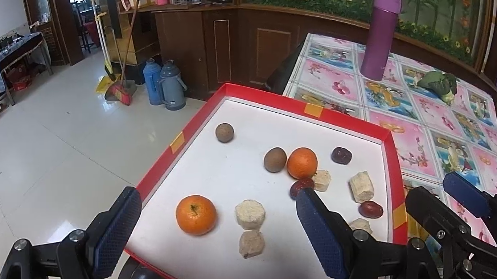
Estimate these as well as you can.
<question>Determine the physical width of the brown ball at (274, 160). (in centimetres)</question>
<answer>2.4 cm</answer>
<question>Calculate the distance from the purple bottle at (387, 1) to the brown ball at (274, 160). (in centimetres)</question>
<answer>43.6 cm</answer>
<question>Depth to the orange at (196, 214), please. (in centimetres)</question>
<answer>17.1 cm</answer>
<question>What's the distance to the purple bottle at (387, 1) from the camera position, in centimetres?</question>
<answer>31.6 cm</answer>
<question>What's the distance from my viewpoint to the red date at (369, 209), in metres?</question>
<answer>0.184 m</answer>
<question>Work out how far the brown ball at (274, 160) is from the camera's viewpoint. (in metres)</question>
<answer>0.227 m</answer>
